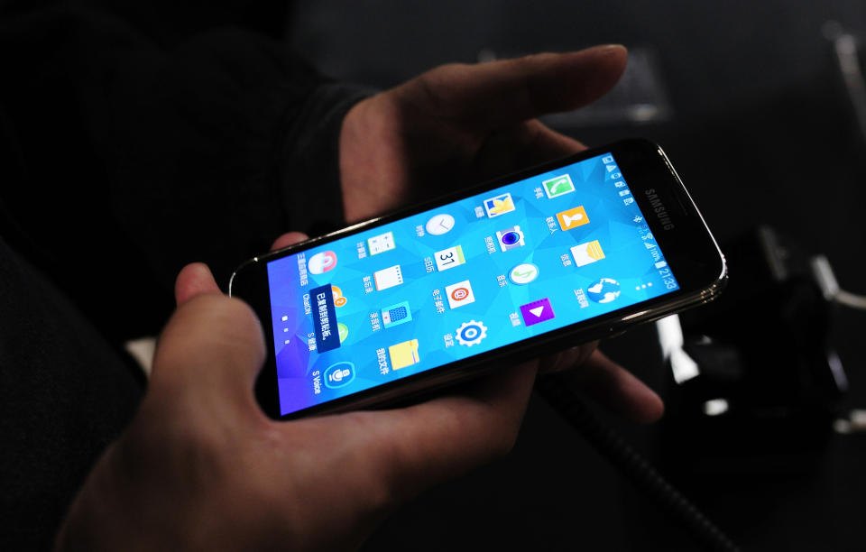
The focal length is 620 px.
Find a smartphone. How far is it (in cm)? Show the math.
Pixel: (478, 280)
Edges: (269, 342), (698, 216)
Size in pixels = √((698 − 269)² + (342 − 216)²) = 447 px
Physical size ≈ 12.3 cm
Distance = focal length × physical size ÷ size in pixels = 620 × 12.3 ÷ 447 = 17.1 cm
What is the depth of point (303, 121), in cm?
21.3
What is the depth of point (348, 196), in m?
0.215
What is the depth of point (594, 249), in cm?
17.0
